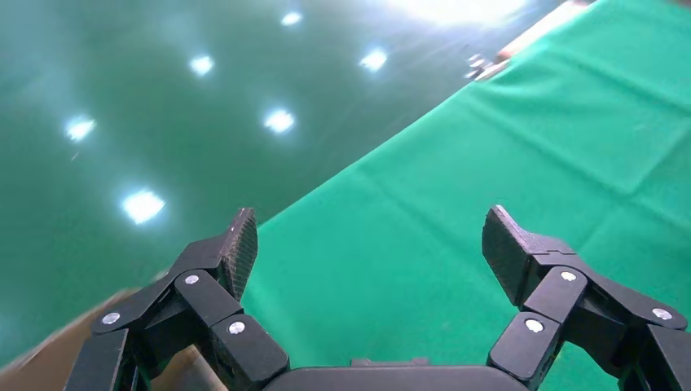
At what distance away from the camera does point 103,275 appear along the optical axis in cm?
45.9

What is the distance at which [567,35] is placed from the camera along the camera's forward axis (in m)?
0.760

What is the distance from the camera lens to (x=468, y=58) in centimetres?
71.5

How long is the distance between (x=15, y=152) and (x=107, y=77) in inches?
7.80

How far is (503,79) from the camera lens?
680 millimetres

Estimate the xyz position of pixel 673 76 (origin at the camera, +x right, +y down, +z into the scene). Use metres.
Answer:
(0.640, -0.242, 0.689)

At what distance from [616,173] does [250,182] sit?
1.892 feet

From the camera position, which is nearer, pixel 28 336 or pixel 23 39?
pixel 28 336

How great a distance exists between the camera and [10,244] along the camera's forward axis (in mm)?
478

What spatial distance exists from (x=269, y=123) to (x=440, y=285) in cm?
38.0

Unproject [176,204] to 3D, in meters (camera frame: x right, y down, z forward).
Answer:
(-0.248, 0.007, 0.516)

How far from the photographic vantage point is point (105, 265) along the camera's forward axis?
0.466 metres

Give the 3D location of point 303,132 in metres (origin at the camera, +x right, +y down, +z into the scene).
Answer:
(-0.072, -0.114, 0.599)

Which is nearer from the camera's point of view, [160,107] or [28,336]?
[28,336]

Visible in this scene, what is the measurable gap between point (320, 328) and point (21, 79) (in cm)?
71.5

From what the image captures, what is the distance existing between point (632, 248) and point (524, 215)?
0.483ft

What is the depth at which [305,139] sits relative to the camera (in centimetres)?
59.0

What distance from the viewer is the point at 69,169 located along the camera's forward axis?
1.788 feet

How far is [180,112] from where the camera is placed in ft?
2.014

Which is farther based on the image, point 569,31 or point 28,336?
point 569,31

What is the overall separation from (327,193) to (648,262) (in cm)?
45.1
